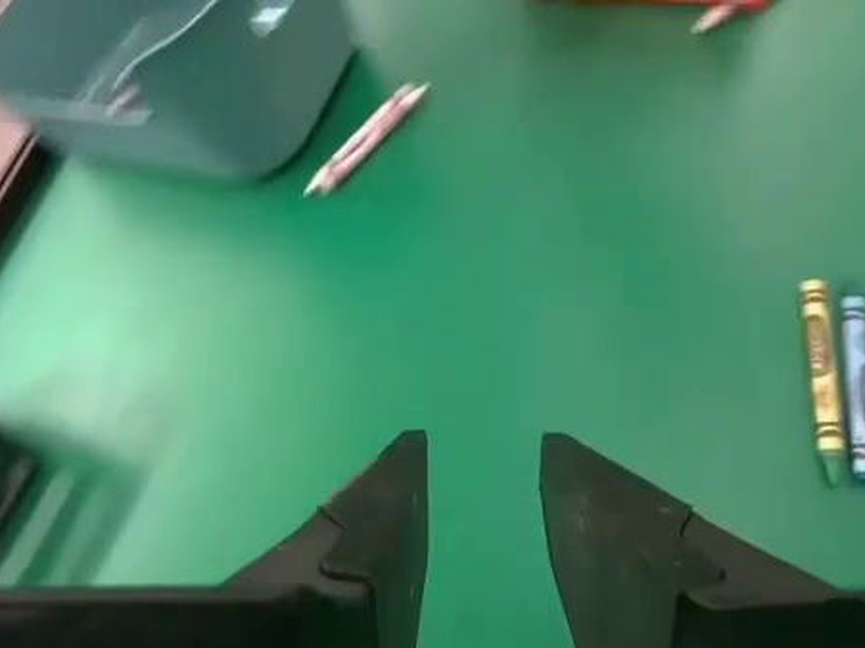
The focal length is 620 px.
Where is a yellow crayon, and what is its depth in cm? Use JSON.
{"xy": [814, 294], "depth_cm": 27.1}
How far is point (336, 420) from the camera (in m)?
0.322
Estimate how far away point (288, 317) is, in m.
0.359
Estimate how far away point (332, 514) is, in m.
0.073
